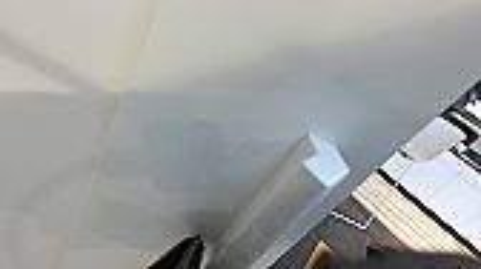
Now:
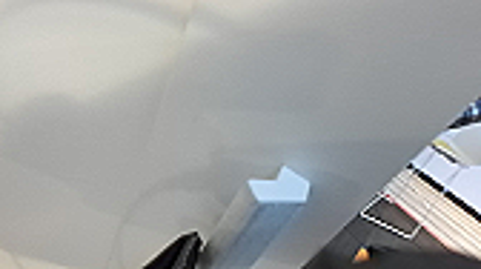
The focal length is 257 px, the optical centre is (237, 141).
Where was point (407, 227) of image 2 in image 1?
[362, 218]
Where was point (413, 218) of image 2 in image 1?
[367, 210]
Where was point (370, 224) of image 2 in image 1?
[332, 220]
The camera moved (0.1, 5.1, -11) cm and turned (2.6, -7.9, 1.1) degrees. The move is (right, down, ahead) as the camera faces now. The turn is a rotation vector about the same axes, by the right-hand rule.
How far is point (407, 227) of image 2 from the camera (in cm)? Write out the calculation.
In image 1: (362, 218)
Lens distortion: small
Corrected for the turn = (362, 218) rotated by (-2.6, 7.9, -1.1) degrees = (414, 235)
Disparity in y = 235 - 227 = 8 px, too small to triangulate
Estimated depth ≈ 231.8 cm
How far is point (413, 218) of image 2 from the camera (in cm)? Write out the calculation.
In image 1: (367, 210)
Lens distortion: small
Corrected for the turn = (367, 210) rotated by (-2.6, 7.9, -1.1) degrees = (419, 226)
Disparity in y = 226 - 218 = 8 px, too small to triangulate
Estimated depth ≈ 252.0 cm
